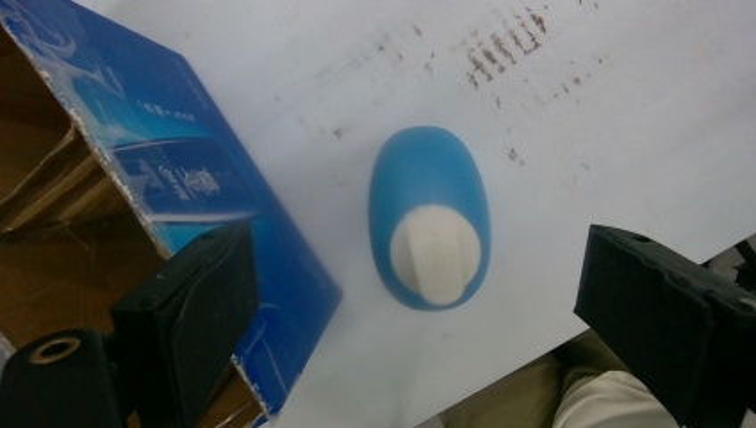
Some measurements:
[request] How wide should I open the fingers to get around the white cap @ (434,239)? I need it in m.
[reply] Around 0.03 meters across.
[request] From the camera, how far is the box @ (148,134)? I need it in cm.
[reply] It's 21 centimeters away.
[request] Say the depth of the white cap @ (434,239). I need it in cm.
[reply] 14 centimeters.
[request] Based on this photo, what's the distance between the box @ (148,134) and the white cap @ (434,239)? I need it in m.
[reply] The distance is about 0.17 meters.
